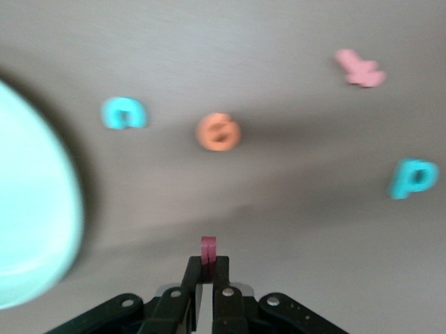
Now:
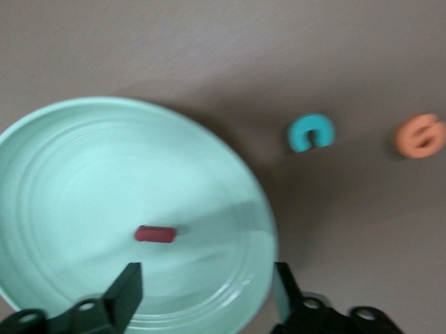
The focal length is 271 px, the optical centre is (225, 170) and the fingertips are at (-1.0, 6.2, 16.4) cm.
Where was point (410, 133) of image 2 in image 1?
[207, 127]
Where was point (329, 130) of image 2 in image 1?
[141, 114]
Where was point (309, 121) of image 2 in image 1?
[121, 102]
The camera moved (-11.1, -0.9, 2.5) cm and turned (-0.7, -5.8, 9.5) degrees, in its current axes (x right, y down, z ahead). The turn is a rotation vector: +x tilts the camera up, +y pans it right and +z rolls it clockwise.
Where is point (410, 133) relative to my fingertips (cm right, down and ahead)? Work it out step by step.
Same point in image 1: (207, 127)
Lens distortion: small
With the camera's turn undone = (207, 127) rotated by (0.7, 5.8, -9.5) degrees = (227, 125)
Shift in x = 227 − 410 = -183 px
Pixels from centre = 227 − 225 = 2 px
Depth = (focal length × move right − pixels from centre × move ahead) ÷ shift = (271 × (-11.1) − 2 × 2.5) ÷ (-183) = (-3008.1 − 5) ÷ (-183) = -3013.1 ÷ (-183) = 16.5 cm
Right of the camera = (x − centre x) × depth ÷ focal length = (410 − 225) × 16.5 ÷ 271 = 11.3 cm
Down from the camera = (y − centre y) × depth ÷ focal length = (133 − 170) × 16.5 ÷ 271 = -2.3 cm
From the fingertips = (right, down, depth) − fingertips = (11.3, -2.3, 16.5) − (-1.0, 6.2, 16.4) = (12.3, -8.5, 0.1) cm
Between the fingers? no
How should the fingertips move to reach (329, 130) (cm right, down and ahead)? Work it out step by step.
Same point in image 1: (141, 114)
Lens distortion: small
With the camera's turn undone = (141, 114) rotated by (0.7, 5.8, -9.5) degrees = (162, 124)
Shift in x = 162 − 329 = -167 px
Pixels from centre = 162 − 225 = -63 px
Depth = (focal length × move right − pixels from centre × move ahead) ÷ shift = (271 × (-11.1) − (-63) × 2.5) ÷ (-167) = (-3008.1 − (-157.5)) ÷ (-167) = -2850.6 ÷ (-167) = 17.1 cm
Right of the camera = (x − centre x) × depth ÷ focal length = (329 − 225) × 17.1 ÷ 271 = 6.6 cm
Down from the camera = (y − centre y) × depth ÷ focal length = (130 − 170) × 17.1 ÷ 271 = -2.5 cm
From the fingertips = (right, down, depth) − fingertips = (6.6, -2.5, 17.1) − (-1.0, 6.2, 16.4) = (7.6, -8.7, 0.7) cm
Between the fingers? no
